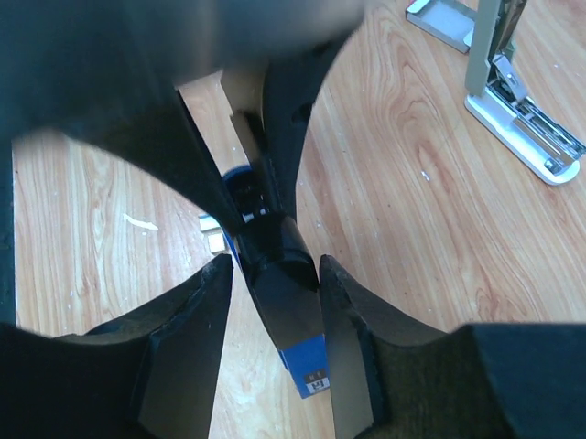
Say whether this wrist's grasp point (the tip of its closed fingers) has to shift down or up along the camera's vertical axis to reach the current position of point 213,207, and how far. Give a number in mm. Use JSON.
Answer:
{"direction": "up", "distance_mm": 23}

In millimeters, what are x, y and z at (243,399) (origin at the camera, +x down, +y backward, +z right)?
(132, -257, -34)

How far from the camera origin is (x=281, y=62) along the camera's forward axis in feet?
0.26

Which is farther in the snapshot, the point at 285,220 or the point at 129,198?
the point at 129,198

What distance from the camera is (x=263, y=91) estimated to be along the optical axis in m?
0.09

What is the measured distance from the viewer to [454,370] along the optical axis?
0.04 m

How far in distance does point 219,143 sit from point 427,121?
0.18 meters

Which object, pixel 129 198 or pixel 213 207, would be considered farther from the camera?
pixel 129 198

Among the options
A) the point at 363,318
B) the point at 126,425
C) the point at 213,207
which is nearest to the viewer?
the point at 126,425

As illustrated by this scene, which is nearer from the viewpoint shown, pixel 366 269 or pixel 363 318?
pixel 363 318

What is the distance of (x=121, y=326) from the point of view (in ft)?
0.25

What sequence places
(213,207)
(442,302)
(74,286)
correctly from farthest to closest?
(74,286) → (442,302) → (213,207)

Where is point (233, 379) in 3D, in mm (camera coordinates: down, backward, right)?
(119, -261, -42)

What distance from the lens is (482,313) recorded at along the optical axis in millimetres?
263

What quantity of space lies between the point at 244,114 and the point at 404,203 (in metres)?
0.20

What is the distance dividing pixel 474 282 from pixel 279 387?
0.546 ft

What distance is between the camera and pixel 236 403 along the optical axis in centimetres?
25.6

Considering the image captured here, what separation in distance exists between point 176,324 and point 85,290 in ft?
0.83

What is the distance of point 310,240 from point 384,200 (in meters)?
0.07

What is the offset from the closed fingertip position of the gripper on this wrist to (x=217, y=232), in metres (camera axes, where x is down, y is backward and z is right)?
(-0.007, -0.145, -0.054)

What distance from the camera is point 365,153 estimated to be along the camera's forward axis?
306mm

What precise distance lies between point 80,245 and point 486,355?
13.00 inches

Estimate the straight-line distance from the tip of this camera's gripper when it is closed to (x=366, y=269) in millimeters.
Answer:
147

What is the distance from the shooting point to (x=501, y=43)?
0.854ft

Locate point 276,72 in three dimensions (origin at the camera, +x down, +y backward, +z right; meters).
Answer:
(-0.034, -0.083, -0.003)

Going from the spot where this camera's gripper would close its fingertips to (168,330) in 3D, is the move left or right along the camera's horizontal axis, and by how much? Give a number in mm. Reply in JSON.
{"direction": "left", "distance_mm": 19}

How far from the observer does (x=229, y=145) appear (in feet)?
1.04
